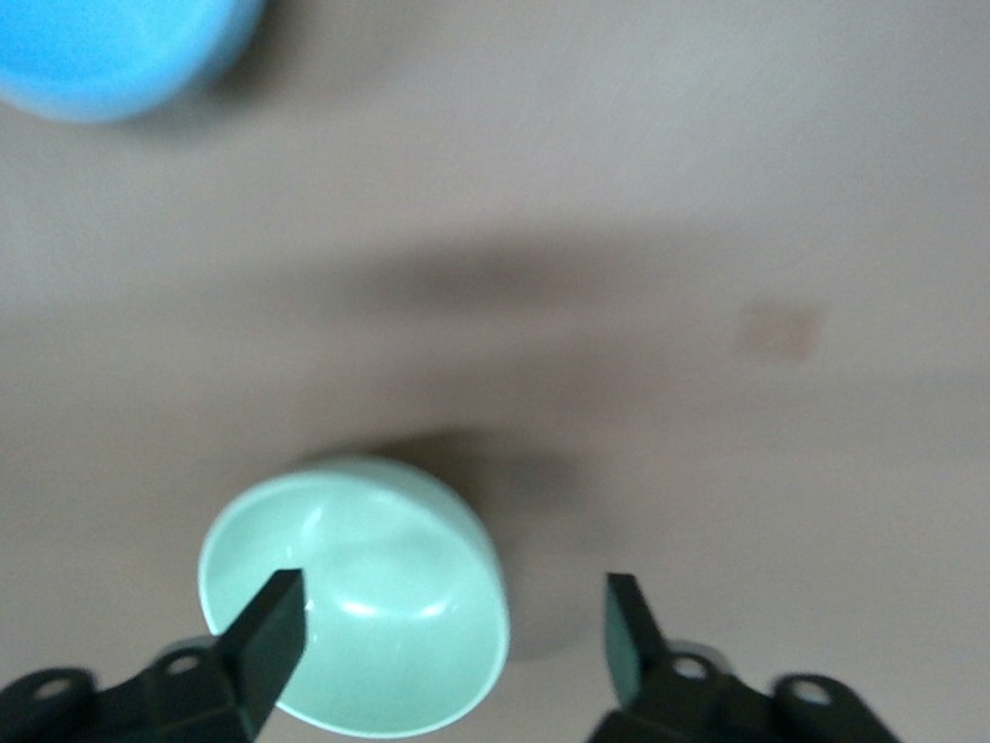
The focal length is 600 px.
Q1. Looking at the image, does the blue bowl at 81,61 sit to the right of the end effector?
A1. no

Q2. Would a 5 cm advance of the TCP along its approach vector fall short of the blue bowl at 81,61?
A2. yes

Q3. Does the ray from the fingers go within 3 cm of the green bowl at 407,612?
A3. no

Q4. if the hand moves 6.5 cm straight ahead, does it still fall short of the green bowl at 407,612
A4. yes

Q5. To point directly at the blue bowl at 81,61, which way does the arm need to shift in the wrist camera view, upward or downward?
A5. up

